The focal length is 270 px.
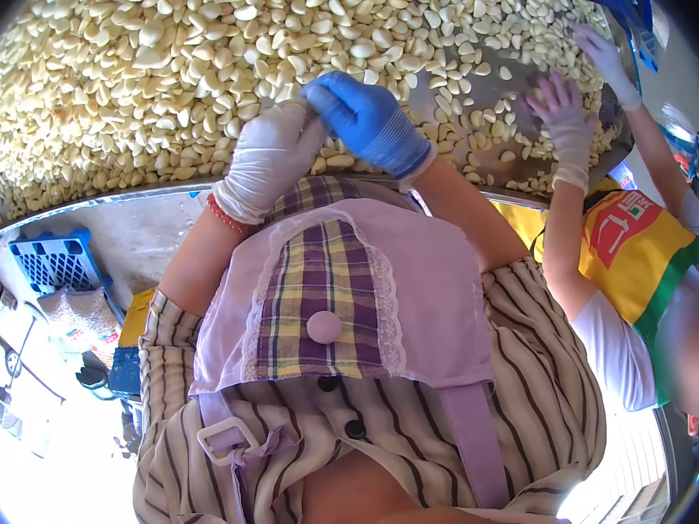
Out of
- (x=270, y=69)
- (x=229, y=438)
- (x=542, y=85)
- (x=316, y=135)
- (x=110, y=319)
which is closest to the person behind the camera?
(x=229, y=438)

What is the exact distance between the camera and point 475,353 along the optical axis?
0.474 ft

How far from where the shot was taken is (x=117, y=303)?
184.2cm

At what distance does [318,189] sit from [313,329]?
0.624 feet

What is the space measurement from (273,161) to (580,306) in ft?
1.570

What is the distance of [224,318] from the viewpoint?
0.150 m

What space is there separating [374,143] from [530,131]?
40.0cm

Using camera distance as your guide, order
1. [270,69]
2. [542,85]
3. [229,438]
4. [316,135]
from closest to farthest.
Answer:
[229,438], [316,135], [270,69], [542,85]

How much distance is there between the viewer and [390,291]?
6.60 inches

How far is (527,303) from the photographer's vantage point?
0.222m

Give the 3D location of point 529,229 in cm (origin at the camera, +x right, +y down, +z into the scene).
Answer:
(44.5, -8.3, 55.5)

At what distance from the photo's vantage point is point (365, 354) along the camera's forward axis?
138mm

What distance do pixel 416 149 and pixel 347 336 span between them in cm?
18.2

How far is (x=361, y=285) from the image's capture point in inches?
6.72

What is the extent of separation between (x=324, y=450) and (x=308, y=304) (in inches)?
3.36

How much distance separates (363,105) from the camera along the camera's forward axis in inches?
8.21

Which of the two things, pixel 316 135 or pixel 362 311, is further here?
pixel 316 135

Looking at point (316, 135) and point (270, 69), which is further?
point (270, 69)

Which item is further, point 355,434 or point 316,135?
point 316,135

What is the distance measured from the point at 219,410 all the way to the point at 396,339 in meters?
0.115

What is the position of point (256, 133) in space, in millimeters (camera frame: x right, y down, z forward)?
(-82, -116, 210)

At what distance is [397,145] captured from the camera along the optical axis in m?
0.228

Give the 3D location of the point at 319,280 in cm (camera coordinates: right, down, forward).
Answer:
(-1.9, 1.1, 16.7)
